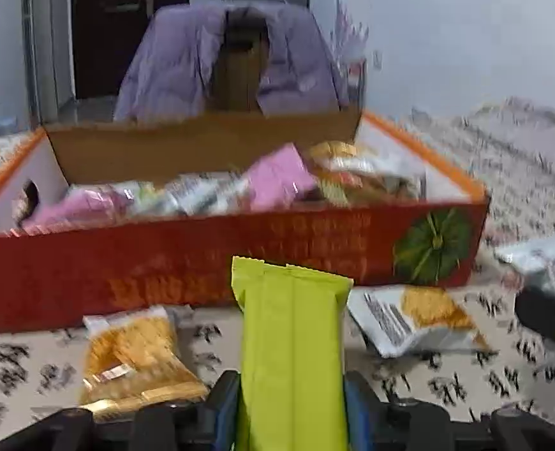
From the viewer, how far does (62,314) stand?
0.842 feet

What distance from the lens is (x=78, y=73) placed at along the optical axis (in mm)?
4304

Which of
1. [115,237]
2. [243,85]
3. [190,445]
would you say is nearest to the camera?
[190,445]

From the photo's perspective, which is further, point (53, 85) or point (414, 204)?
point (53, 85)

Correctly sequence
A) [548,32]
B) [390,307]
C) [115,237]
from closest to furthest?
[115,237]
[390,307]
[548,32]

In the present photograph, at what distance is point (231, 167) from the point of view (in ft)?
1.56

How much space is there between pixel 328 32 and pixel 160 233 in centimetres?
259.9

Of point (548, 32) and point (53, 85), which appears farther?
point (53, 85)

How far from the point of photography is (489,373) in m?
0.24

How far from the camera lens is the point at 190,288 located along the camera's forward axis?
266mm

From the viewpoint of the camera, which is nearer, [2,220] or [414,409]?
[414,409]

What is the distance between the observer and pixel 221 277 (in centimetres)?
26.8

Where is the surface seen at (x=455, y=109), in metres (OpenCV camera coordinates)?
(0.547, -0.369, 1.386)

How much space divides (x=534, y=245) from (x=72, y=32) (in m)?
4.88

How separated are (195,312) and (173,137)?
0.727 ft

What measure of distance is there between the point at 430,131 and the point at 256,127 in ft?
1.18

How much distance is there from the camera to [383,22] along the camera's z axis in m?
1.85

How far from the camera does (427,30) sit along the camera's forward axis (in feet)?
4.93

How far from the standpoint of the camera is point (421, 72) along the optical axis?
62.28 inches

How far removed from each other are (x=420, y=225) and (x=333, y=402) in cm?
16.7

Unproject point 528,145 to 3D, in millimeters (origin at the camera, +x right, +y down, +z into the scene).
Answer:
(378, -128, 647)

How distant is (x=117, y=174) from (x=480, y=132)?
0.57 metres

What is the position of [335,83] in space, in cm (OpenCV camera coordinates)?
(15.8, -39.8, 128.6)
